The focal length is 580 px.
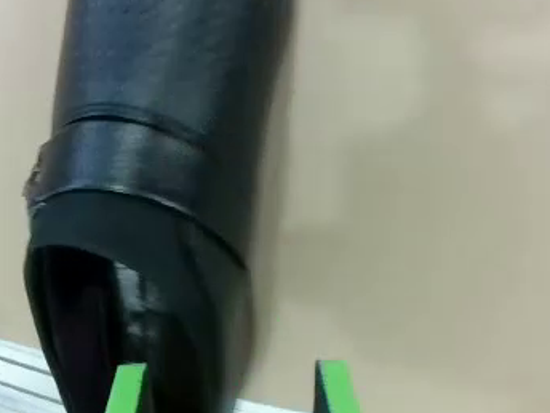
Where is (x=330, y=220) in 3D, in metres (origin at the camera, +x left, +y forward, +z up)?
(-0.023, 0.240, -0.006)

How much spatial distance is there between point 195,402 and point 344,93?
12.8cm

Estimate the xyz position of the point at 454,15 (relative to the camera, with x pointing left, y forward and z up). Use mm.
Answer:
(-68, 204, 72)

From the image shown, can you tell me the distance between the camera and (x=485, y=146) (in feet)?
0.712

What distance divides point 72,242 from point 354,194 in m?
0.120

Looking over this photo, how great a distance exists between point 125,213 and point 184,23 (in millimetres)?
62

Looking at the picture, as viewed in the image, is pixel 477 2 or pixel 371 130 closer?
pixel 477 2

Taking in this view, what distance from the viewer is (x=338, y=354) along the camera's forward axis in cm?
25.8

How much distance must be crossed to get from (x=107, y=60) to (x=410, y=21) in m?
0.112

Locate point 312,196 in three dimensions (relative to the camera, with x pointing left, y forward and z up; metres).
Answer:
(-0.015, 0.238, 0.004)

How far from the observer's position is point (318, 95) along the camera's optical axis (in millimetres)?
225

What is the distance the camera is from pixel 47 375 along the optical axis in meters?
0.488

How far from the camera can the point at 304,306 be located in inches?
10.00

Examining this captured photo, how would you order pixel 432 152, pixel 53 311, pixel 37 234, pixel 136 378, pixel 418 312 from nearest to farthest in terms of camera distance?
pixel 136 378, pixel 37 234, pixel 53 311, pixel 432 152, pixel 418 312

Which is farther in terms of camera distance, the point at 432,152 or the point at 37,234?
the point at 432,152

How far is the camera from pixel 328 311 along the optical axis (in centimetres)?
25.2

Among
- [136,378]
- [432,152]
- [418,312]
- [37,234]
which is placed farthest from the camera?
[418,312]

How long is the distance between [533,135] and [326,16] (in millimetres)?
92

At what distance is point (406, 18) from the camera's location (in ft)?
0.684

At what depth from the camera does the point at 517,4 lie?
19.8 cm

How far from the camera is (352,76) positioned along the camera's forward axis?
0.220 meters

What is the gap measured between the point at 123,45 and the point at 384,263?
138 mm

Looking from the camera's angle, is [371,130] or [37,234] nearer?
[37,234]
